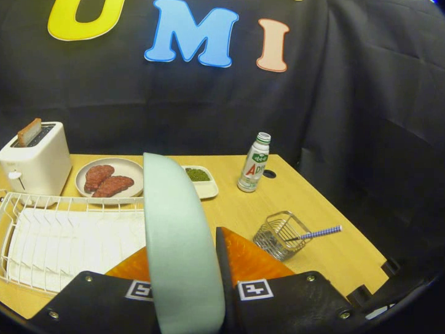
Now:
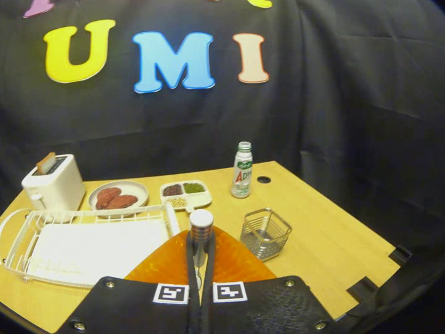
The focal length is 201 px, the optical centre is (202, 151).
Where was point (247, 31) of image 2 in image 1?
[274, 18]
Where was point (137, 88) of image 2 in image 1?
[148, 55]
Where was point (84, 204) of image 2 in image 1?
[70, 184]
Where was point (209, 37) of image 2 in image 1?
[235, 16]
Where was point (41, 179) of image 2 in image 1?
[21, 152]
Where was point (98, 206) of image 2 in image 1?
[87, 188]
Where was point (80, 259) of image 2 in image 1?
[66, 256]
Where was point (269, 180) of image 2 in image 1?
[274, 175]
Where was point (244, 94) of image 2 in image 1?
[259, 80]
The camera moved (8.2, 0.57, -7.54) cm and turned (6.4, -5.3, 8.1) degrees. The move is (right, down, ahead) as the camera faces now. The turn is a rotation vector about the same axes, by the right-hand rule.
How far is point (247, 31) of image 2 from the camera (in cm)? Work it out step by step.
Same point in image 1: (274, 18)
Lens distortion: too large to triangulate
Depth ≈ 80.8 cm
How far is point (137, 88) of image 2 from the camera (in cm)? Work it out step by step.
Same point in image 1: (148, 55)
Lens distortion: too large to triangulate
Depth ≈ 75.5 cm
